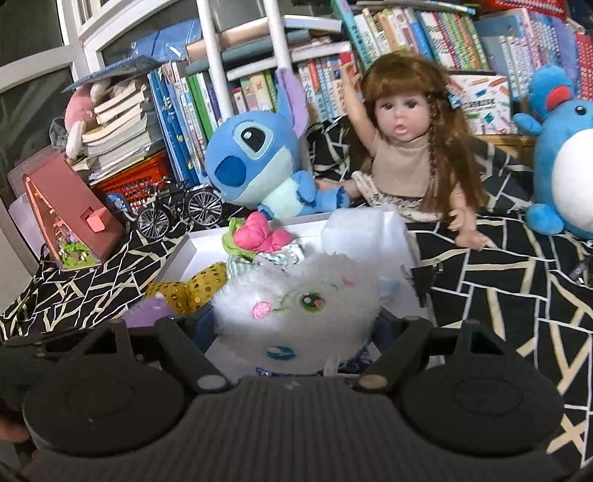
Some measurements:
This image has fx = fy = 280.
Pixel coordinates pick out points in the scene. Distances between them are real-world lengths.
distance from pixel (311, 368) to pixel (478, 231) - 303 millimetres
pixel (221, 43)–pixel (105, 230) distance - 430 millimetres
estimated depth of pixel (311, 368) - 114 millimetres
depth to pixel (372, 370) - 66 millimetres
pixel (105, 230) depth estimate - 485 millimetres
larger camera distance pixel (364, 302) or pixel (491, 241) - Pixel (491, 241)
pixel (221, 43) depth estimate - 369 millimetres
